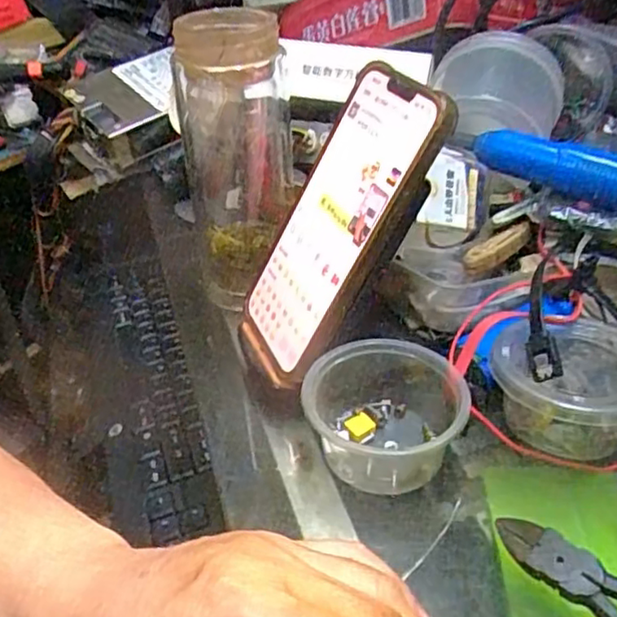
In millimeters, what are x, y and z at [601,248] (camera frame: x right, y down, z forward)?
(162, -33, 361)

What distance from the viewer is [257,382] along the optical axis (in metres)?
0.364

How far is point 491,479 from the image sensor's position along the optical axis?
0.357m

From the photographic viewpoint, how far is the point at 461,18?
459mm

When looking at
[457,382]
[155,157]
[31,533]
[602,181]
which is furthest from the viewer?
[155,157]

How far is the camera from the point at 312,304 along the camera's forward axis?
0.339 metres

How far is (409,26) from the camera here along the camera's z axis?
1.588 ft

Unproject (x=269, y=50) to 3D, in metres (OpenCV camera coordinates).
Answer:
(-0.021, -0.139, 0.352)

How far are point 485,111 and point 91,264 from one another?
44.2 centimetres

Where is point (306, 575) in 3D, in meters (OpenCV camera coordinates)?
(-0.001, 0.088, 0.215)

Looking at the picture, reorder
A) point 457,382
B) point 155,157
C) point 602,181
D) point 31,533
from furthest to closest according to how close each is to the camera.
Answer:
point 155,157, point 602,181, point 457,382, point 31,533

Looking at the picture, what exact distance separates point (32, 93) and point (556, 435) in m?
0.636

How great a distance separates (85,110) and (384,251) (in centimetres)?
38.7

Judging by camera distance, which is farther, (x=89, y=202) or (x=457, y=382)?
(x=89, y=202)

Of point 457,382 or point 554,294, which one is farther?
point 554,294

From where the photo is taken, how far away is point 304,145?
18.54 inches

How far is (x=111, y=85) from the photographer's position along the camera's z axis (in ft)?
2.032

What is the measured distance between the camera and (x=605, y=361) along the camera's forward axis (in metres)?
0.328

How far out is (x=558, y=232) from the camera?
0.376 m

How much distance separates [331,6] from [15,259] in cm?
41.8

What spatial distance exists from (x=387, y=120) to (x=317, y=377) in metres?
0.131

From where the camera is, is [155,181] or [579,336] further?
[155,181]

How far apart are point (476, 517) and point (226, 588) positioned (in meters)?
0.180
